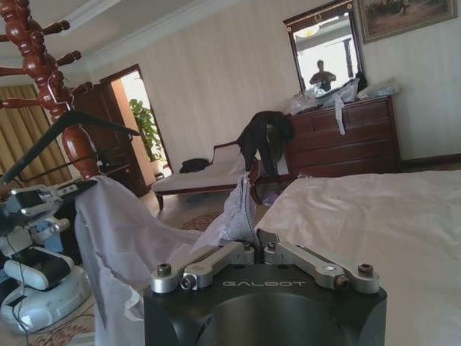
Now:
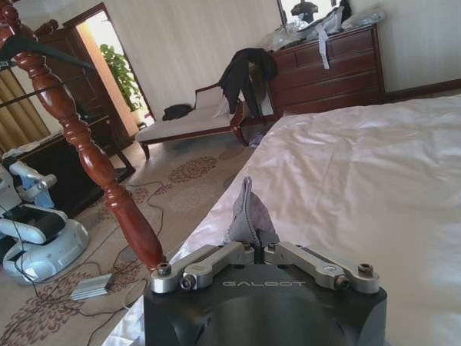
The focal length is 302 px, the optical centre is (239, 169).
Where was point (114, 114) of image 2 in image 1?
[134, 164]
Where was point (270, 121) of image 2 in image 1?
[285, 181]
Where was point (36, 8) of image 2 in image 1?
[78, 66]
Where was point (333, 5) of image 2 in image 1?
[350, 77]
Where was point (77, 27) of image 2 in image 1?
[112, 83]
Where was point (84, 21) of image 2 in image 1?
[119, 79]
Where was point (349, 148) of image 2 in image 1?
[363, 217]
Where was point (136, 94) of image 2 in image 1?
[157, 145]
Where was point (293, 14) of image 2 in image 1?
[311, 82]
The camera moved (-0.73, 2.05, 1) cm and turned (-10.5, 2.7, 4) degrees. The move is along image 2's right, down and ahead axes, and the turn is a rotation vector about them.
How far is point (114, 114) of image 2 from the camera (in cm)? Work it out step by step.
In image 1: (134, 164)
Lens distortion: small
With the camera's turn undone = (134, 164) rotated by (10.5, -2.7, -4) degrees = (114, 115)
Disparity in y = 115 - 114 = 1 px, too small to triangulate
Depth ≈ 524.8 cm
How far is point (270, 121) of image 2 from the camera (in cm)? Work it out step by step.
In image 1: (285, 181)
Lens distortion: small
With the camera's turn undone = (285, 181) rotated by (10.5, -2.7, -4) degrees = (270, 123)
Disparity in y = 123 - 121 = 2 px, too small to triangulate
Depth ≈ 370.3 cm
